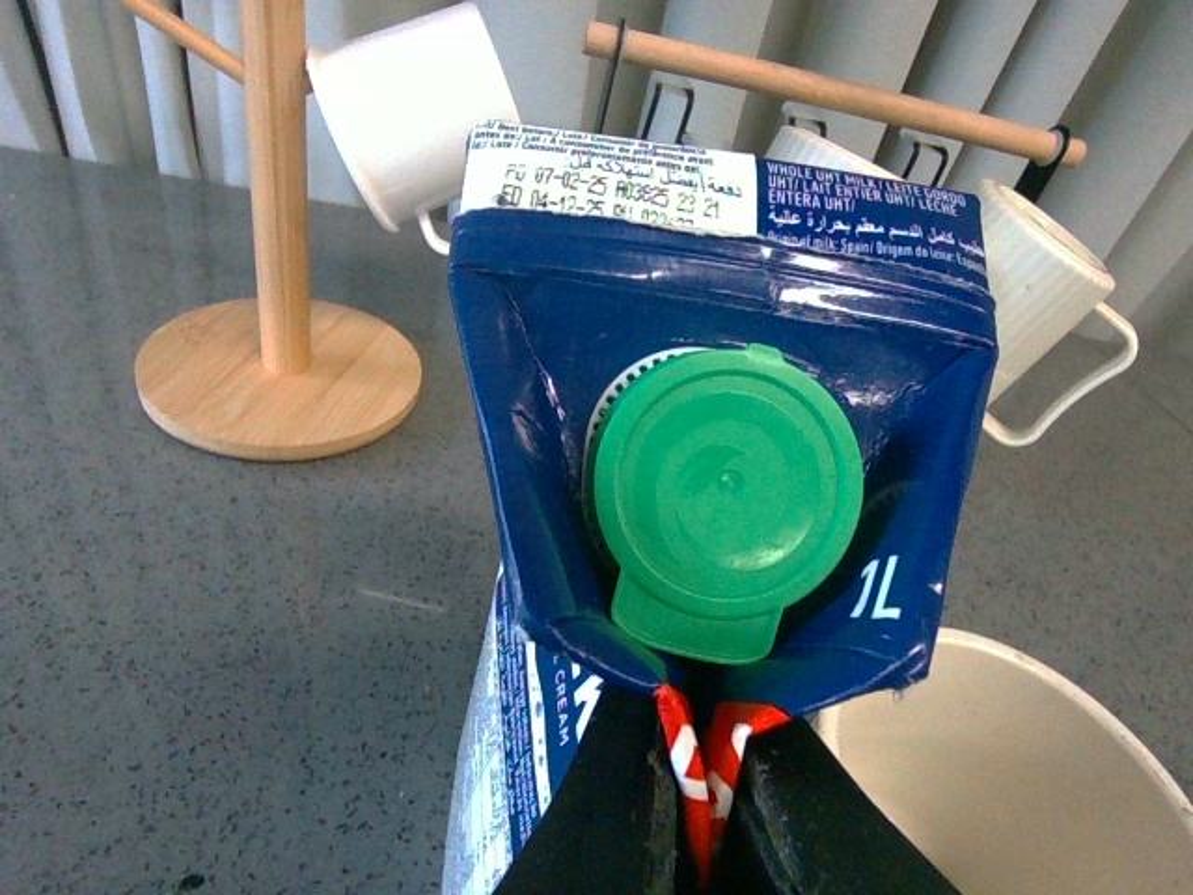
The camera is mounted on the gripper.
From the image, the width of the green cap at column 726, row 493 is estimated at 2.8 centimetres.
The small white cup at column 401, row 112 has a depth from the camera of 26.9 centimetres.
